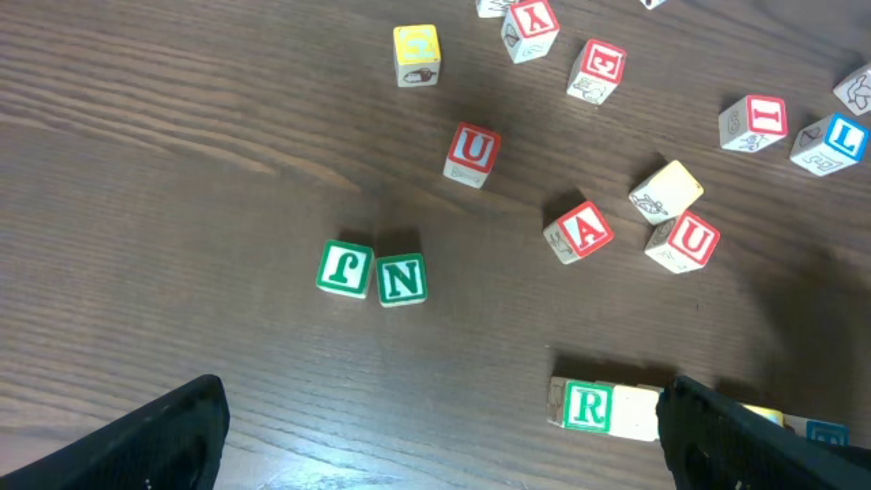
If a conveyor moved the green-faced cube seen at (346, 260) sideways until it reached the gripper, would it carry the green-faced cube seen at (346, 260) left or right in the camera image?
A: left
B: right
B
From the camera's view, which way should the gripper move to reach the green-faced cube seen at (346, 260): right or left?
A: left
B: right
A
Measuring in pixels up from the bottom edge of the photo, is the green-faced cube seen at (346, 260) at a lesser height than the yellow-topped cube seen at (415, 48)?
A: no
B: yes
B
